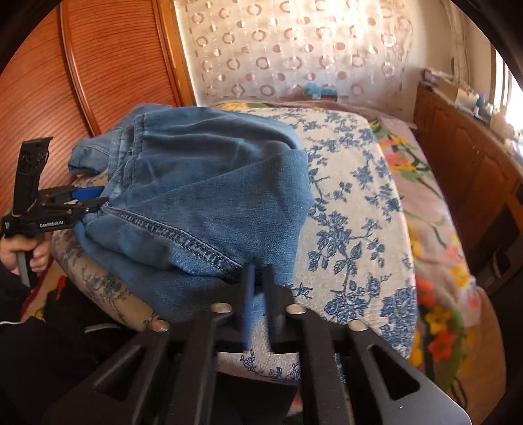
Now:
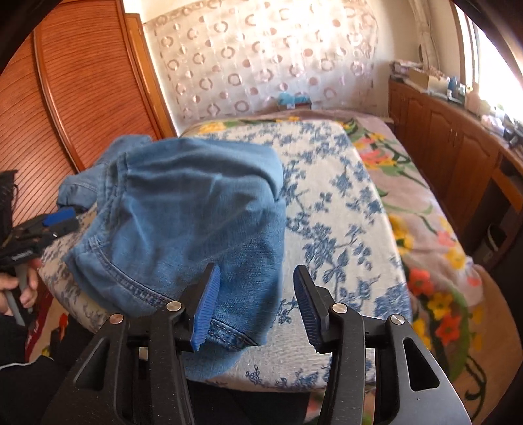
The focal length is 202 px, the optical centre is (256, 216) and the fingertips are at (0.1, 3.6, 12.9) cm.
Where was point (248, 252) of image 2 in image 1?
[264, 227]
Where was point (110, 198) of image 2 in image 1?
[123, 161]
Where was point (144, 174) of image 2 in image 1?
[162, 135]
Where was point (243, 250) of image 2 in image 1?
[258, 224]
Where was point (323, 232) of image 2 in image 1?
[339, 221]
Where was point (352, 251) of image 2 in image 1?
[366, 245]
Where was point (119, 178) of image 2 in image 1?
[135, 139]
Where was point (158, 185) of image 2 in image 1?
[176, 146]
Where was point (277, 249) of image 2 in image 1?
[293, 229]
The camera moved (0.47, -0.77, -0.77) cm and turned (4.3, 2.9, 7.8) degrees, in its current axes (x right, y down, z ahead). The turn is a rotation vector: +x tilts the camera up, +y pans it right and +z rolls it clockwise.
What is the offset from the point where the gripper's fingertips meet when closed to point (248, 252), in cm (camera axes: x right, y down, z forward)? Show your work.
Match in image 1: (264, 227)
Lens distortion: small
Corrected for the turn = (264, 227) rotated by (-4.3, -2.9, -7.8) degrees = (256, 242)
Disparity in y = 242 - 252 = -10 px
Pixels from centre = 242 - 216 = 26 px
Depth = (focal length · move down - pixels from centre · move ahead) / disparity = (202 · (-0.77) - 26 · (-0.77)) / (-10) = (-155.54 - (-20.02)) / (-10) = -135.52 / (-10) = 13.6 cm
Right of the camera = (x - centre x) · depth / focal length = (248 - 256) · 13.6 / 202 = -0.5 cm
Down from the camera = (y - centre y) · depth / focal length = (252 - 216) · 13.6 / 202 = 2.4 cm
From the fingertips = (right, down, depth) - fingertips = (-0.5, 2.4, 13.6) - (0.1, 3.6, 12.9) = (-0.6, -1.2, 0.7) cm
Between the fingers? maybe
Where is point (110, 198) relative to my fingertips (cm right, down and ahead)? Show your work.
Match in image 1: (123, 161)
Lens distortion: too large to triangulate
Depth by eye ≈ 24.3 cm
Right of the camera ≈ -21.8 cm
Down from the camera ≈ -2.8 cm
From the fingertips = (right, down, depth) - fingertips = (-21.8, -2.8, 24.3) - (0.1, 3.6, 12.9) = (-21.9, -6.4, 11.4) cm
Between the fingers? no
